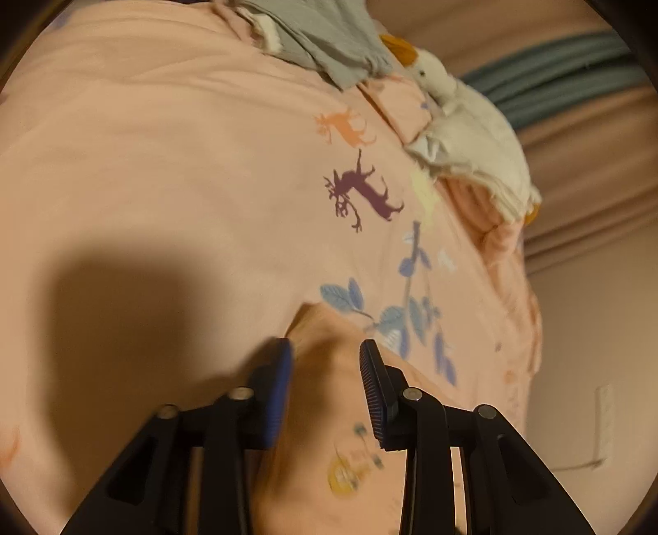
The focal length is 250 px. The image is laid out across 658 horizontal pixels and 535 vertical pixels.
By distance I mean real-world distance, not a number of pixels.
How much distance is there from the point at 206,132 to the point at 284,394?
14.6cm

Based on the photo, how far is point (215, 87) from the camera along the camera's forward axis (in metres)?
0.13

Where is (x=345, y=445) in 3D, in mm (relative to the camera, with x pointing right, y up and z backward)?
(9, -90, -118)

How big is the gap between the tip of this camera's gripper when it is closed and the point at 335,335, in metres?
0.01

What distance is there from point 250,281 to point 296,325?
0.03 m

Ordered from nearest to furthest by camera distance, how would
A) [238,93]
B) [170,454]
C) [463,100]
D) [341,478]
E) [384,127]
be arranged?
1. [170,454]
2. [341,478]
3. [238,93]
4. [384,127]
5. [463,100]

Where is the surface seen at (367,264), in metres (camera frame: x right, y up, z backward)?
(0.030, 0.014, -0.193)

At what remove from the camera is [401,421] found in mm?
68

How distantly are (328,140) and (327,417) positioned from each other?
0.716 feet

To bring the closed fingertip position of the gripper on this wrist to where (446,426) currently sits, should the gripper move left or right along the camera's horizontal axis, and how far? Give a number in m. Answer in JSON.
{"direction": "right", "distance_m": 0.034}

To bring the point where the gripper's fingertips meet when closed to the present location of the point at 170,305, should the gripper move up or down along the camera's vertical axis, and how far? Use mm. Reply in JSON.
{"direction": "up", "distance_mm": 25}

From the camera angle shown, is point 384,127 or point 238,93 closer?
point 238,93

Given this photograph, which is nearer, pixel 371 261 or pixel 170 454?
pixel 170 454

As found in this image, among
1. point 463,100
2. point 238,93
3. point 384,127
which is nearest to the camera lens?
point 238,93

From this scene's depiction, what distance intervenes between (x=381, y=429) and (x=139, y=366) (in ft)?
0.30

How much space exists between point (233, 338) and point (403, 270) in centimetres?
17.1

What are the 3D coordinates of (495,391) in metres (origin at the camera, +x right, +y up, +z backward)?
(0.310, -0.203, -0.363)

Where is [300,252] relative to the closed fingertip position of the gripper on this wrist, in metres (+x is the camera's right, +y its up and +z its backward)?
(-0.016, 0.053, -0.019)

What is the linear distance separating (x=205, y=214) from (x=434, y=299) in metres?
0.24

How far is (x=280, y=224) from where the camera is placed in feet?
0.47

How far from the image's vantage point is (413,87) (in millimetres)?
341

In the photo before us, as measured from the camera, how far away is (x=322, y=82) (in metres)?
0.25

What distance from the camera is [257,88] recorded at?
0.16 meters

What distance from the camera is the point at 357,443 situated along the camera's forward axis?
124mm

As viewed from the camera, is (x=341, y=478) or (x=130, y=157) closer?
(x=130, y=157)

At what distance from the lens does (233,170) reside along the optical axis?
0.420ft

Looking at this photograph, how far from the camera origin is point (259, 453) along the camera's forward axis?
9.5 cm
